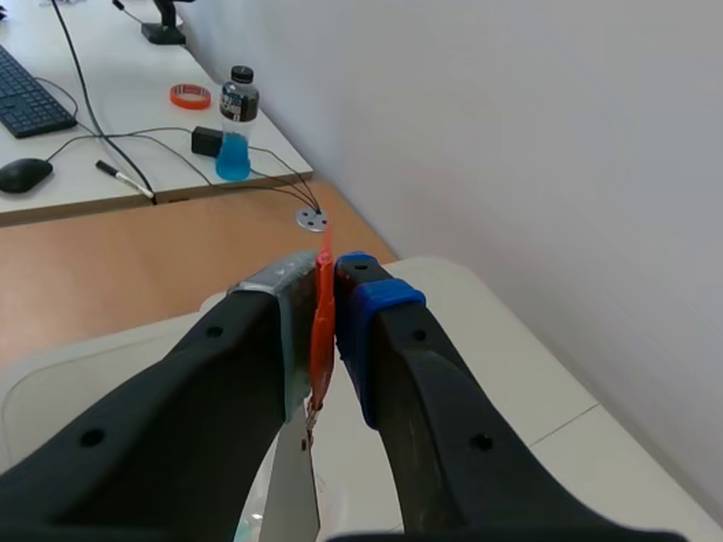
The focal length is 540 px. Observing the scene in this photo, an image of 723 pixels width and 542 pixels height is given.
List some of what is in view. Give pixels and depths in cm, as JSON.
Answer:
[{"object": "thin orange handle", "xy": [323, 333], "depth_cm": 11.8}]

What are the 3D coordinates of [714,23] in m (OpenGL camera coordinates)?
(0.357, 0.250, -0.515)

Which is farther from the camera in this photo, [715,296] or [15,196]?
[15,196]

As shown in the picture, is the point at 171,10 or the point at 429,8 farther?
the point at 171,10

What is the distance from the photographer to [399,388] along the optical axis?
0.086 metres

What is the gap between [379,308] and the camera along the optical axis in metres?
0.101

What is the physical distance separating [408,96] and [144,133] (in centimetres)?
58.0

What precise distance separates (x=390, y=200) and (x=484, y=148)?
0.257 m

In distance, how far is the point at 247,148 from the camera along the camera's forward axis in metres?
1.093

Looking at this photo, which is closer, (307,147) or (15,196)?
(15,196)

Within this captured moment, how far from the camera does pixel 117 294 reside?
82.4cm

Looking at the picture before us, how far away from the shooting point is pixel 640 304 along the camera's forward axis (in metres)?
0.652

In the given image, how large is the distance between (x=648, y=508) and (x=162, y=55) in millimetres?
1456

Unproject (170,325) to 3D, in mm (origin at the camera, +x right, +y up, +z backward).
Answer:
(-186, -53, -529)

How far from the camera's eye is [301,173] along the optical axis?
1168 mm

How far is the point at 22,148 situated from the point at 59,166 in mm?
84

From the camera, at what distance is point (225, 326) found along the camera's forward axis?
0.305 feet

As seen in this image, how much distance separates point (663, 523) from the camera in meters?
0.495
